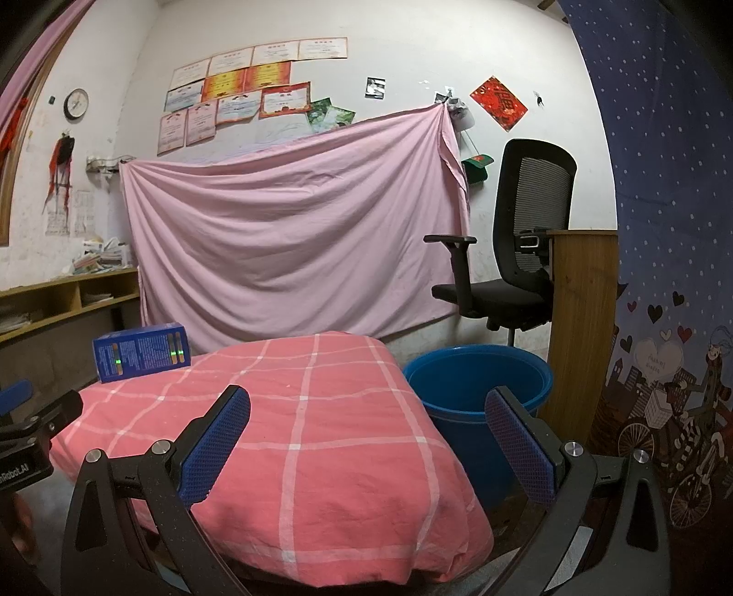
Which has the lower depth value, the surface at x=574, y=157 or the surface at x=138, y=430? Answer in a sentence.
Between the surface at x=574, y=157 and the surface at x=138, y=430, the one that comes first in depth is the surface at x=138, y=430.
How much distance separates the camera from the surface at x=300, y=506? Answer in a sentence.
The camera's distance to the surface at x=300, y=506 comes out to 14.4 centimetres.
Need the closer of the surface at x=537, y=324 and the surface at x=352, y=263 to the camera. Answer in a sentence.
Out of the surface at x=537, y=324 and the surface at x=352, y=263, closest to the camera is the surface at x=537, y=324.
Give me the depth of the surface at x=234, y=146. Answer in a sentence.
From the viewpoint of this photo, the surface at x=234, y=146 is 115.3 centimetres away.
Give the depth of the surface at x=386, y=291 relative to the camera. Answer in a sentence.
The camera is separated from the surface at x=386, y=291 by 133.6 centimetres.
